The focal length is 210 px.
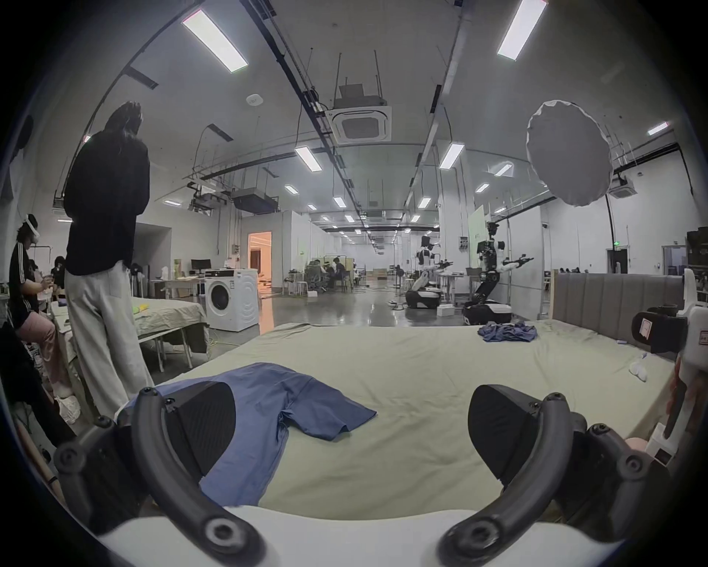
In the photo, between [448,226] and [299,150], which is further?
[448,226]

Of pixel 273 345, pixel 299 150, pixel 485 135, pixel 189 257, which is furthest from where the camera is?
pixel 189 257

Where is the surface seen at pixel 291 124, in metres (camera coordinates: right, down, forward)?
(-1.836, -4.681, 4.823)

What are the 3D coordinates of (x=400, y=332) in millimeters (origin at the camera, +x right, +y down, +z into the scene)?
(261, 269, 1138)

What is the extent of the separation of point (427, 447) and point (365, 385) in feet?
0.953

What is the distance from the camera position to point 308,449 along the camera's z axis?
311mm

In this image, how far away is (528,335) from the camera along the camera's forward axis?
0.812 metres

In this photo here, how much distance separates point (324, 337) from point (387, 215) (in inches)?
322.09

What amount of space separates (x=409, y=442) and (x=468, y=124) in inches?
289.19

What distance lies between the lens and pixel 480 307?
8.317ft

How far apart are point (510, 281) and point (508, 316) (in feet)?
3.877

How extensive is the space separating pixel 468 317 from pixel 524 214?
6.499ft

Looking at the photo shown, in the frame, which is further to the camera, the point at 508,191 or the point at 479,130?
the point at 508,191

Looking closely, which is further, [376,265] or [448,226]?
[376,265]

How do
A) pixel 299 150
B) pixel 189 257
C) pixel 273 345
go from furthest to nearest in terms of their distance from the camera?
1. pixel 189 257
2. pixel 299 150
3. pixel 273 345

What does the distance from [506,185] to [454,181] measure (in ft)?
10.900

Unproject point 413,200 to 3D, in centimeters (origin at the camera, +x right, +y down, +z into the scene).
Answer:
(246.0, -346.1, 796.4)

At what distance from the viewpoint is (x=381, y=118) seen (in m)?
2.700

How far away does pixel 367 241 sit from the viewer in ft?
27.445

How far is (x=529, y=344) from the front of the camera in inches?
29.42

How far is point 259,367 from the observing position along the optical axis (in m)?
0.596

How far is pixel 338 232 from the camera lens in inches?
331.35

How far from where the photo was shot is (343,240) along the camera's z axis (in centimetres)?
851.6
